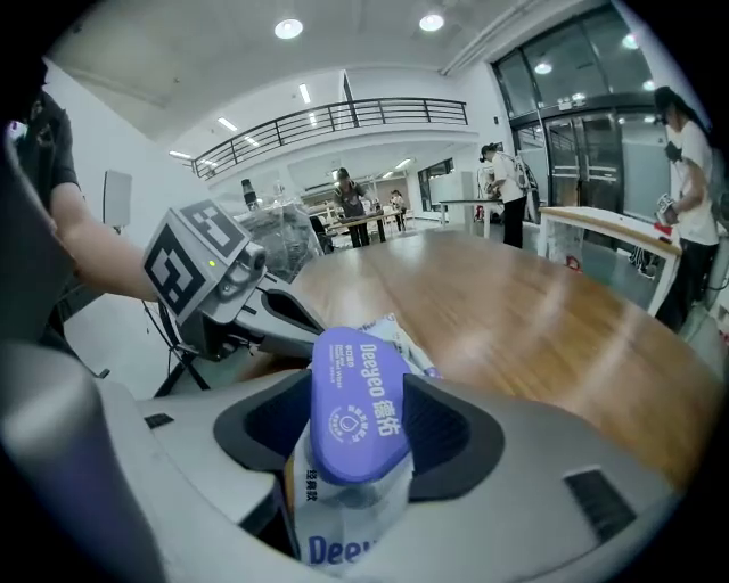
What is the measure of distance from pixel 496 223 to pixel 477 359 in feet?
16.728

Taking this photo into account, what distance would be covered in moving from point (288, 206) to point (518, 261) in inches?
42.02

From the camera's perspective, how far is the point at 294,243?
0.981 meters

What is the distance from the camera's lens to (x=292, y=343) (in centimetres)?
16.5

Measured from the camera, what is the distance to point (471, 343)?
181 mm

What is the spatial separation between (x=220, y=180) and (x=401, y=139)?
4.375 meters

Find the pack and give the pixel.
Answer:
(338, 544)

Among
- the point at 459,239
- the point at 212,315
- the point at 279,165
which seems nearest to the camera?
the point at 212,315

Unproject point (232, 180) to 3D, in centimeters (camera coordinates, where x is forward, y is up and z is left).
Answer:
(309.7, 260.6, 303.4)

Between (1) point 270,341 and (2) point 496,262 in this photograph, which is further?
(2) point 496,262

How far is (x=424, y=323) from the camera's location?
0.227 meters

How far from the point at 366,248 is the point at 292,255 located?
1.850 ft

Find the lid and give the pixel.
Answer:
(352,394)

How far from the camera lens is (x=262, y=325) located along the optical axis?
151mm

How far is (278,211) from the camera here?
0.833 meters

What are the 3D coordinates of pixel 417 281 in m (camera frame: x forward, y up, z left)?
(0.332, 0.017, -0.111)

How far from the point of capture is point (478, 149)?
10.722 feet

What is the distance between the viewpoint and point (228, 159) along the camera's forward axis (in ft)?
9.727

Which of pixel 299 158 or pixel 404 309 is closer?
pixel 404 309
